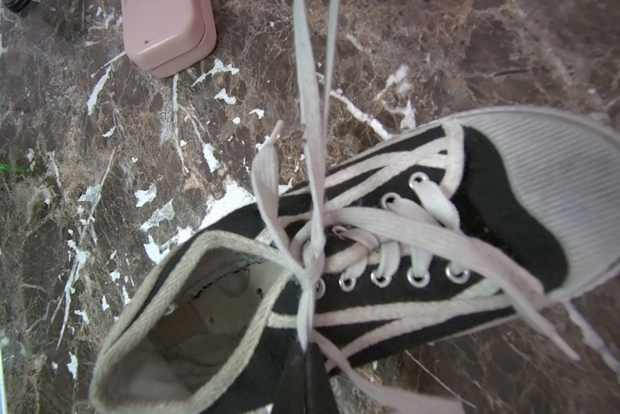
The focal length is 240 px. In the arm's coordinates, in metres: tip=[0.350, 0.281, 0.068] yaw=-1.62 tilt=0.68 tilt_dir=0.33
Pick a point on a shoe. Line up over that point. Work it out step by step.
Shoe: at (480, 219)
Where the gripper would land: (329, 320)
Error right in the picture ≈ 0.072 m
Error up in the picture ≈ 0.051 m
Picture right, in the arm's axes = (cos(yaw), sin(yaw)) = (cos(-1.62), sin(-1.62)) = (-0.049, -0.999)
Picture up, in the arm's axes = (-sin(yaw), cos(yaw)) = (0.999, -0.049)
Move = error right × picture right + error up × picture up = 0.072 × (-0.049, -0.999) + 0.051 × (0.999, -0.049) = (0.047, -0.074) m
New position = tip + move = (0.350, 0.281) + (0.047, -0.074) = (0.397, 0.207) m
Length of the move = √(0.047² + (-0.074)²) = 0.088 m
Lined up already (within 0.02 m)? 0.088 ≥ 0.02, so no
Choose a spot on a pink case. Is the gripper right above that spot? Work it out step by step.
Pink case: at (168, 27)
Where the gripper would land: (329, 320)
Error right in the picture ≈ -0.115 m
Error up in the picture ≈ 0.199 m
Picture right, in the arm's axes = (cos(yaw), sin(yaw)) = (cos(-1.62), sin(-1.62)) = (-0.049, -0.999)
Picture up, in the arm's axes = (-sin(yaw), cos(yaw)) = (0.999, -0.049)
Move = error right × picture right + error up × picture up = -0.115 × (-0.049, -0.999) + 0.199 × (0.999, -0.049) = (0.204, 0.105) m
New position = tip + move = (0.350, 0.281) + (0.204, 0.105) = (0.554, 0.386) m
Length of the move = √(0.204² + 0.105²) = 0.229 m
Lined up (within 0.02 m)? 0.229 ≥ 0.02, so no
